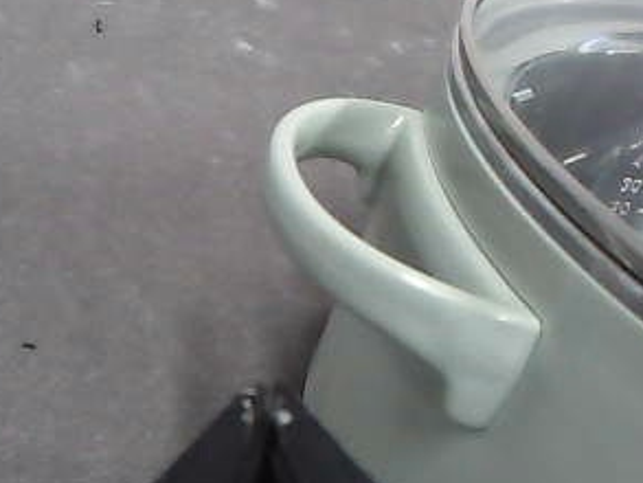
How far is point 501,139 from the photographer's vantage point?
0.594 ft

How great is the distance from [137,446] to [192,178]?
5.79 inches

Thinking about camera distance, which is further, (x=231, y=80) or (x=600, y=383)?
(x=231, y=80)

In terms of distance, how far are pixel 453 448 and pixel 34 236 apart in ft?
0.686

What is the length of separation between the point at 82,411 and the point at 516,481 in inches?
6.12

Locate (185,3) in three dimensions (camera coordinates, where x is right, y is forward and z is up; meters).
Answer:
(-0.076, 0.551, 0.134)

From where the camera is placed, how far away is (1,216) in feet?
1.147

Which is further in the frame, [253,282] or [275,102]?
[275,102]

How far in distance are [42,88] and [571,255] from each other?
325 mm

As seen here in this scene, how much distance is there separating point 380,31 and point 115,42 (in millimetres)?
177

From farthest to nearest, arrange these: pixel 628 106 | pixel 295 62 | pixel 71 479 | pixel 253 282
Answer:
pixel 295 62 → pixel 253 282 → pixel 628 106 → pixel 71 479

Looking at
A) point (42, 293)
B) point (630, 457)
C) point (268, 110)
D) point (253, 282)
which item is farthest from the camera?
point (268, 110)

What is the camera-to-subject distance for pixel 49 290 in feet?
1.064

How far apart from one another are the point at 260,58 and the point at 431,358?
374 mm

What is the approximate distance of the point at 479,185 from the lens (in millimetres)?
179

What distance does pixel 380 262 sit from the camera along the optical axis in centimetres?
16.4

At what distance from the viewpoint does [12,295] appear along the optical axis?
0.319m

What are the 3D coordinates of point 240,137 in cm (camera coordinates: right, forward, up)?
(-3.6, 44.4, 4.7)

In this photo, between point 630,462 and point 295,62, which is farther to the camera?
point 295,62

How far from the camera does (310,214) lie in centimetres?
17.0

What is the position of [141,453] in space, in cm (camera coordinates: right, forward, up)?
(-5.1, 28.1, -6.0)

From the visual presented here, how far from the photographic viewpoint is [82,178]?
0.382 meters

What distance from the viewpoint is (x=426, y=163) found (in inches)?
7.72
